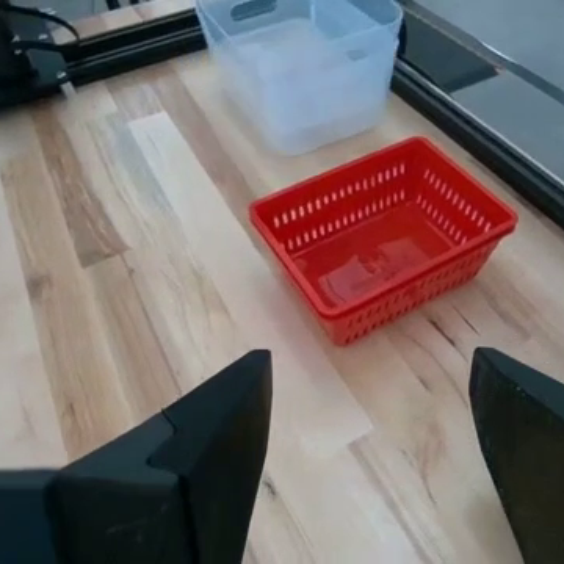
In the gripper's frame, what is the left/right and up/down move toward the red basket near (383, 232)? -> right by 3.5 centimeters, then down by 4.8 centimeters
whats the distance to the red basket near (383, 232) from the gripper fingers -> ~31.5 centimeters
